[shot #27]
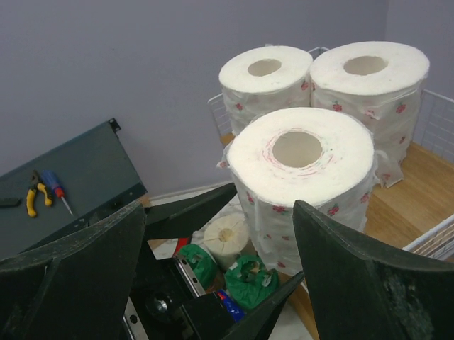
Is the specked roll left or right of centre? right
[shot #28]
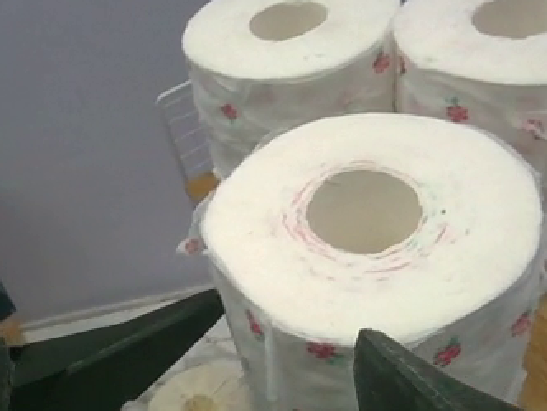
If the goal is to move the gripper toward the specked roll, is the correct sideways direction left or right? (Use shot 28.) right
